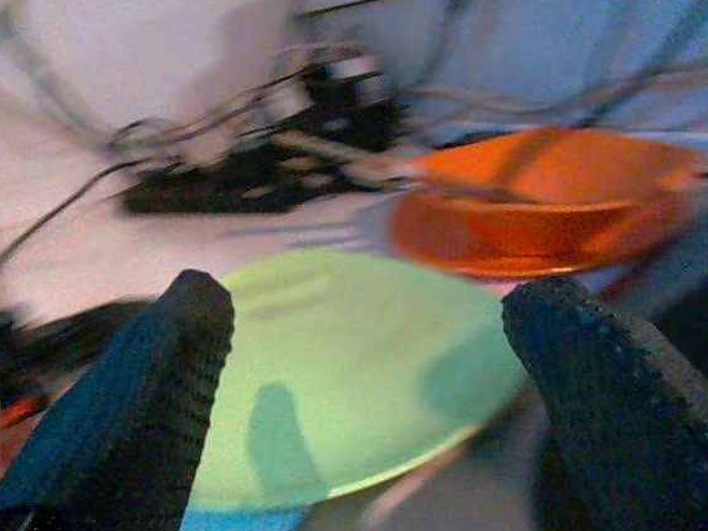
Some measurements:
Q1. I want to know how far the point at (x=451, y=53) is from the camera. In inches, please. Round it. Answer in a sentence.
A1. From where the picture was taken, the point at (x=451, y=53) is about 24 in away.

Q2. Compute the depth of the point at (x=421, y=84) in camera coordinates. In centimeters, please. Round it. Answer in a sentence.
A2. The depth of the point at (x=421, y=84) is 66 cm.

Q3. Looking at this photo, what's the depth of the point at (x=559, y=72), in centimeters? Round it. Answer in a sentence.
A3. Seen from the camera, the point at (x=559, y=72) lies at a depth of 50 cm.

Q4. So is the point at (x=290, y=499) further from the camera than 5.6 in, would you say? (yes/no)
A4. Yes

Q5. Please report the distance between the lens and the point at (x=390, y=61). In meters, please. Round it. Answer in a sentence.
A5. The point at (x=390, y=61) has a depth from the camera of 0.69 m.

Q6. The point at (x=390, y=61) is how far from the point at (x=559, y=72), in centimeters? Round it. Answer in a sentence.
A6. The point at (x=390, y=61) lies at a distance from the point at (x=559, y=72) of about 27 cm.

